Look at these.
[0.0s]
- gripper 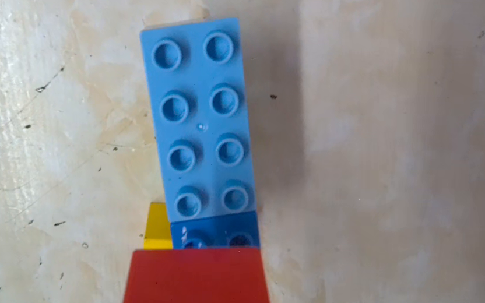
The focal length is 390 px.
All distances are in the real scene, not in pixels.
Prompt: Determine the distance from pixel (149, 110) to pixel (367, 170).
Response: about 11.4 cm

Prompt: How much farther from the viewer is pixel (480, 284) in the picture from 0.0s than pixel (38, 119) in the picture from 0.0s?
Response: about 6.5 cm

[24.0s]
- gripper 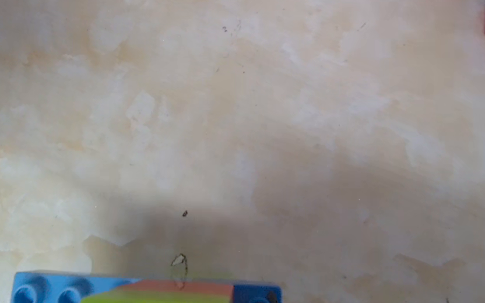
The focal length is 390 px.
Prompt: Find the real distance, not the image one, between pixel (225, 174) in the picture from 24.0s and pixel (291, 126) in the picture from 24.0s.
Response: about 4.2 cm

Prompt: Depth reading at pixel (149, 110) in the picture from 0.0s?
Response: about 18.4 cm

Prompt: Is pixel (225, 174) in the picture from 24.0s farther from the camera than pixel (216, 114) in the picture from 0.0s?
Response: yes

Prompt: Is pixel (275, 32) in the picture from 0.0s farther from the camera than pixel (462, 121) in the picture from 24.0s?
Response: no

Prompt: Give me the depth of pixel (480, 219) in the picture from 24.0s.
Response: about 20.1 cm

